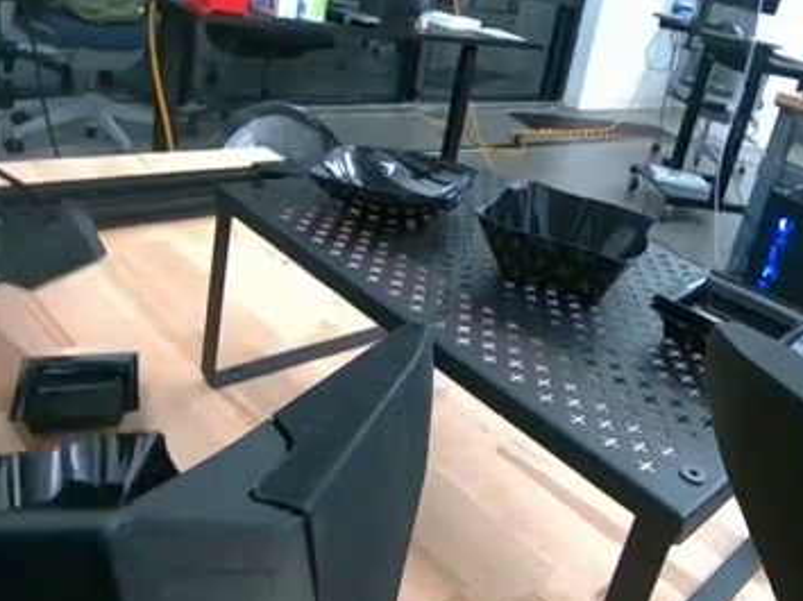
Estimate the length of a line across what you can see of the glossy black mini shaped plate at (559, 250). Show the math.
Actual size ≈ 8.5 cm
Edge pixels: (480, 220), (631, 263)
Apparent size = √((631 - 480)² + (263 - 220)²) = 157 px
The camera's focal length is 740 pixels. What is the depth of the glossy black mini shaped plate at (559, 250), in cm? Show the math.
Distance = focal length · actual size / apparent size = 740 · 8.5 / 157 = 40.1 cm
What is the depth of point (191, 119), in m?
3.397
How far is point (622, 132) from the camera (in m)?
5.066
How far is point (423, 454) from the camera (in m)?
0.096
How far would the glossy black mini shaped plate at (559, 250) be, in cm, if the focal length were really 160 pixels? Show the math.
Distance = focal length · actual size / apparent size = 160 · 8.5 / 157 = 8.7 cm
